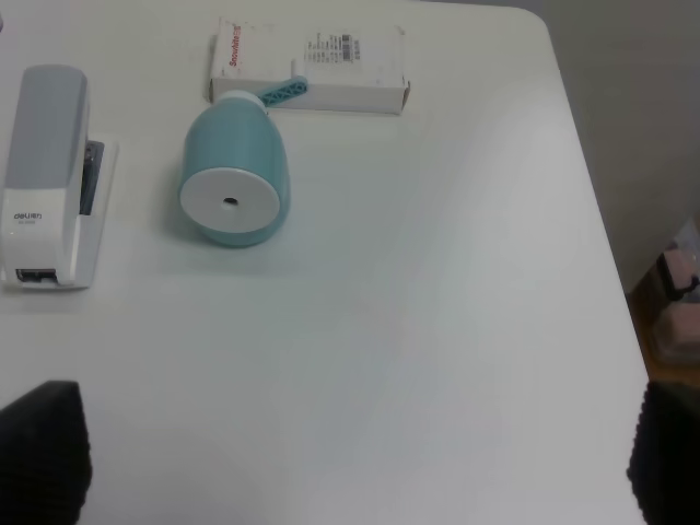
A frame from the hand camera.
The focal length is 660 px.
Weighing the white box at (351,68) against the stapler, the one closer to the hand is the stapler.
